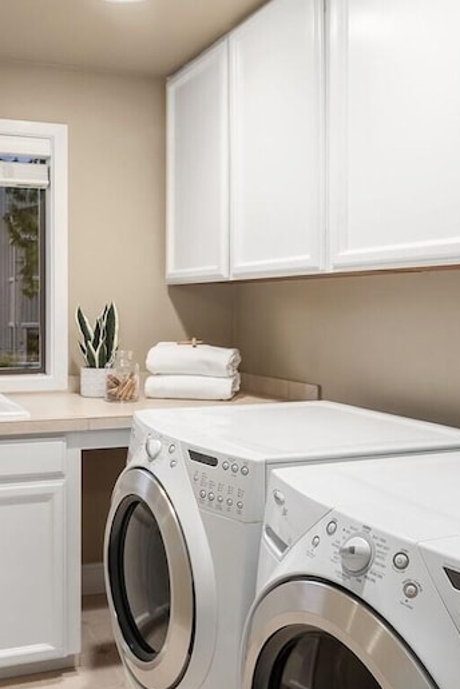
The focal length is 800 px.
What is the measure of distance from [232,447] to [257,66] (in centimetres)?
147

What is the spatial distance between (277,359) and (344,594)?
7.05ft

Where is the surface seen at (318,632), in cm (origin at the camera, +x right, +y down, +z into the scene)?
(13, 43, 118)

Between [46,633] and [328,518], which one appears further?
[46,633]

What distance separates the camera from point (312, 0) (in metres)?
2.38

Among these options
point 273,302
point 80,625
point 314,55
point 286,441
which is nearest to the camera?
point 286,441

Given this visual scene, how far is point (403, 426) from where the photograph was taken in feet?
7.16

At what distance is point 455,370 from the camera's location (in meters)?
2.26

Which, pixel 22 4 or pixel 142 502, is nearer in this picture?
pixel 142 502

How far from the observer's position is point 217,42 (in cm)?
301

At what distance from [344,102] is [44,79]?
1546 millimetres

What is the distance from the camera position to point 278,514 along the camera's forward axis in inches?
55.2

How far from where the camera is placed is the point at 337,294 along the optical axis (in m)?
2.84

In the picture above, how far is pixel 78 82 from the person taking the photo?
11.0 ft

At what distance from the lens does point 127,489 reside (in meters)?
2.02

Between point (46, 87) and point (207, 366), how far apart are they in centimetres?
132

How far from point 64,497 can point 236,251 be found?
1.04 m

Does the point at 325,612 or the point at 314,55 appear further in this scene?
the point at 314,55

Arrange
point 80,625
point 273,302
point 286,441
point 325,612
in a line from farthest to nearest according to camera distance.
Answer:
point 273,302, point 80,625, point 286,441, point 325,612

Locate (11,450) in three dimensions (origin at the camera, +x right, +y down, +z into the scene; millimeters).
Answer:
(-703, 342, 2491)

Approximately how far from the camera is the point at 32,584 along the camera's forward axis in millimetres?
2511

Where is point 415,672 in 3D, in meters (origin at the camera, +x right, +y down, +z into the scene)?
(0.23, 0.40, 0.97)

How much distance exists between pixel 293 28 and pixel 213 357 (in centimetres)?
118
